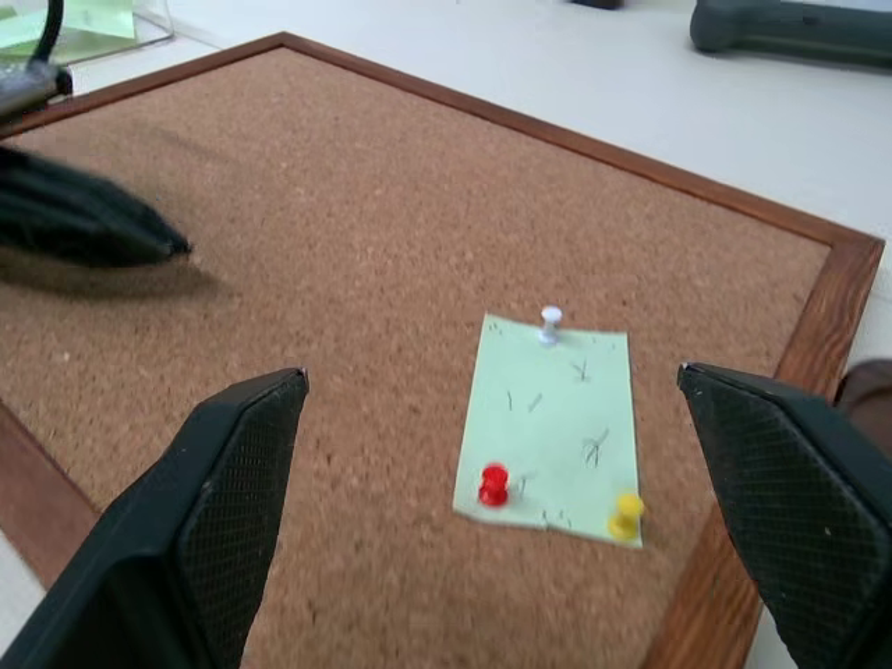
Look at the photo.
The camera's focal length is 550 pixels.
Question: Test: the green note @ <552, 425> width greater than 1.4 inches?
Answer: yes

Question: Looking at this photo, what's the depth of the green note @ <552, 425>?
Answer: It's about 0.166 meters away.

